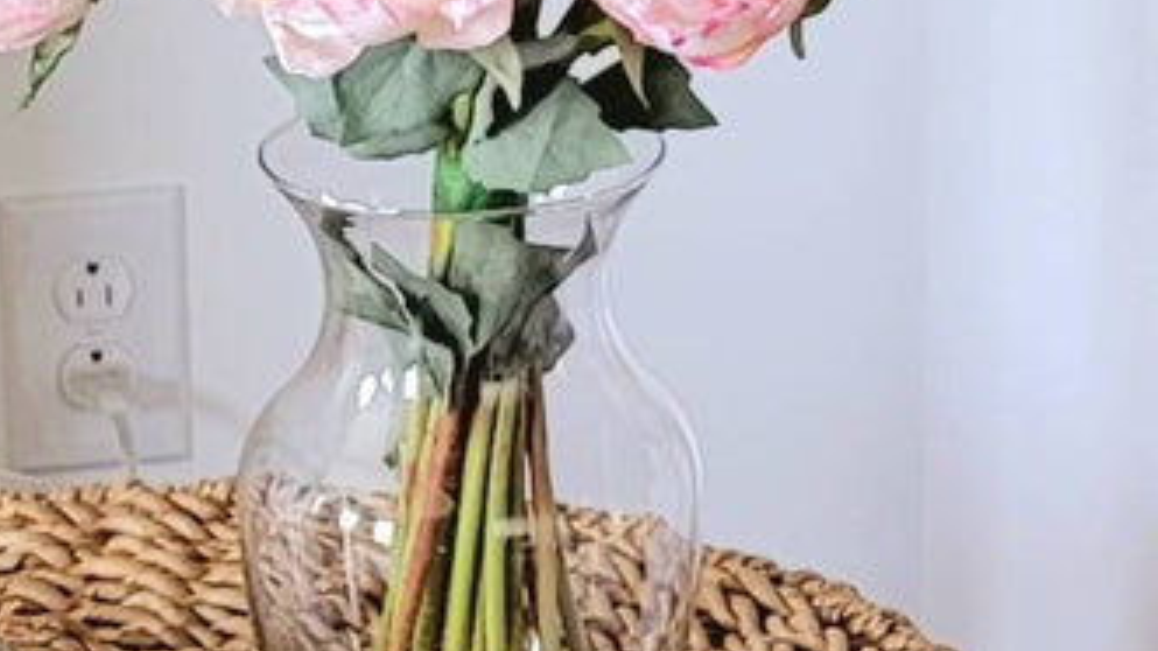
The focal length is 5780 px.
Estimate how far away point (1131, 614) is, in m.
2.332
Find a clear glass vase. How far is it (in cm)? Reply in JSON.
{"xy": [470, 526], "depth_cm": 170.6}
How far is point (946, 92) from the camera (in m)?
2.506
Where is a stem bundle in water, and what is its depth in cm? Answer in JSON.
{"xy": [474, 645], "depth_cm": 171.8}
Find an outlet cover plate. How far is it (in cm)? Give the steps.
Pixel: (127, 323)
Edge pixels: (92, 463), (96, 194)
Size in pixels = sqrt((96 - 92)**2 + (463 - 194)**2) = 269 px
True size ~ 11.5 cm
Distance from the camera = focal length * true size / size in pixels = 5780 * 11.5 / 269 = 247.1 cm
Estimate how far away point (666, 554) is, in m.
1.759
